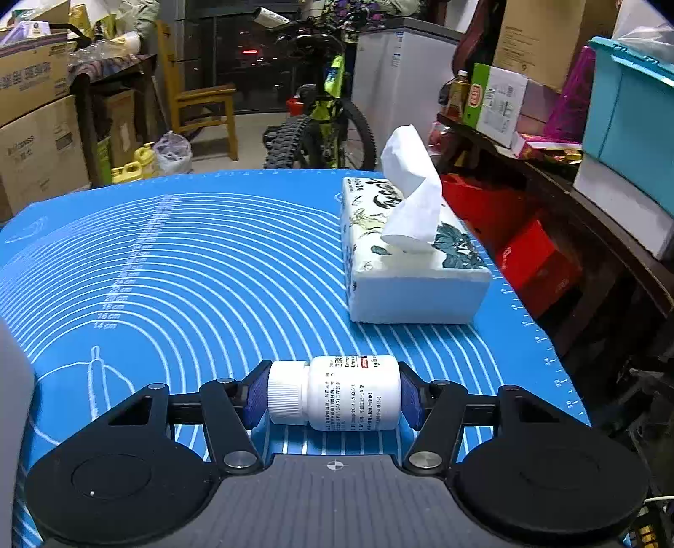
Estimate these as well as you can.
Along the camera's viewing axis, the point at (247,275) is 24.0 centimetres out.
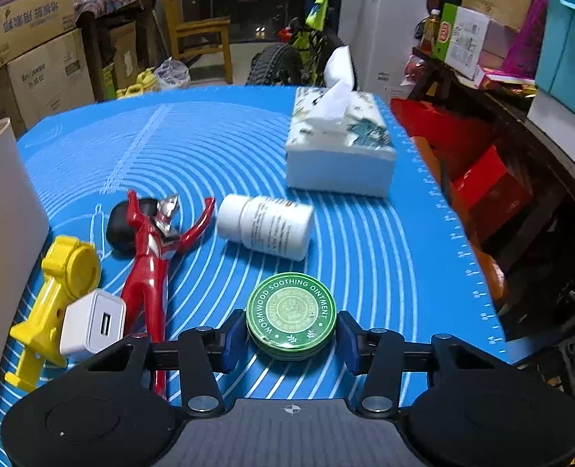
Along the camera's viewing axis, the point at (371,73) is 117.1 centimetres out.
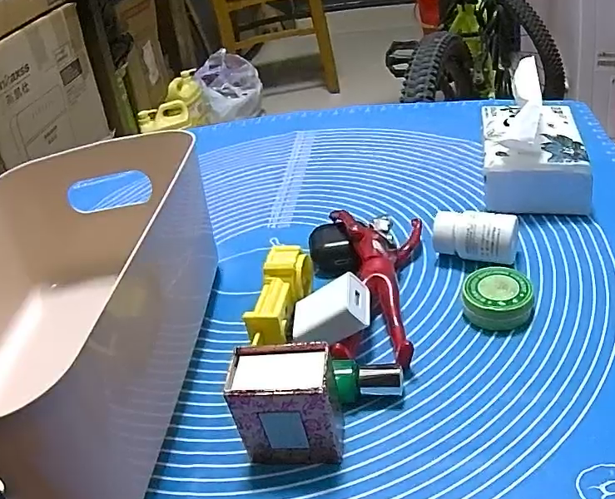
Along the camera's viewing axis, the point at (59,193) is 51.5 centimetres out.
